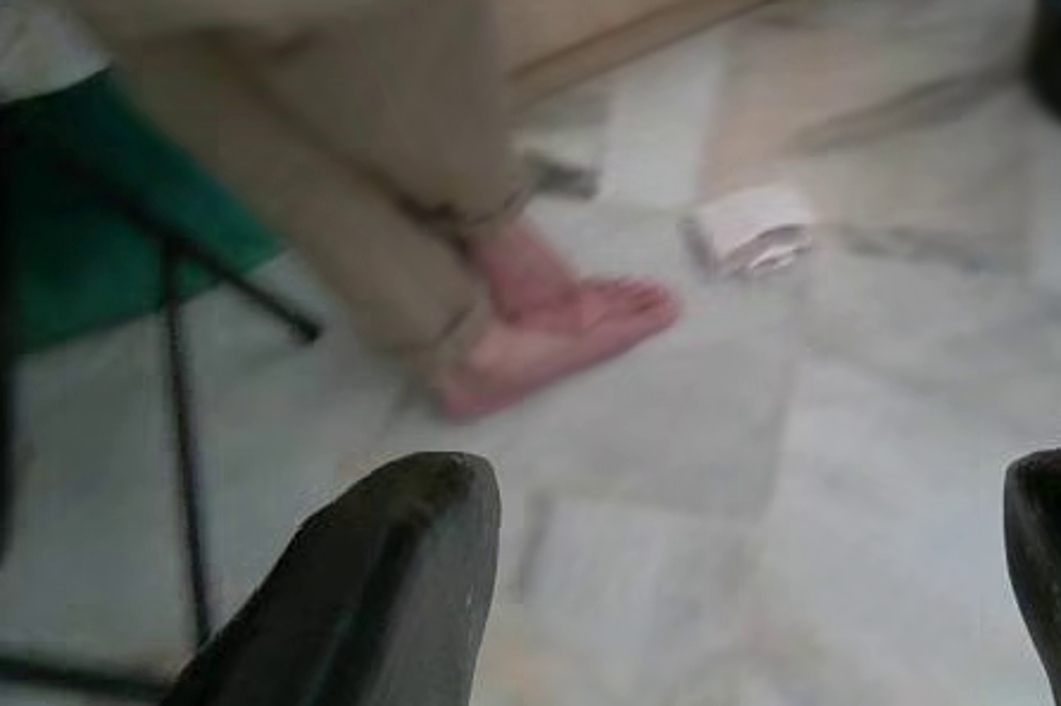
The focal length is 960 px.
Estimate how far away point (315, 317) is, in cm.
97.1
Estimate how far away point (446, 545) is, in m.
0.081
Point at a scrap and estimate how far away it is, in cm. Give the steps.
Position in the image: (752, 234)
Endpoints: (693, 251), (813, 211)
Apparent size = sqrt((813 - 693)^2 + (251 - 211)^2) = 126 px
Real size ≈ 12.1 cm
Depth = focal length * real size / apparent size = 960 * 12.1 / 126 = 92.2 cm
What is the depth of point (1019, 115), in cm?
95.5
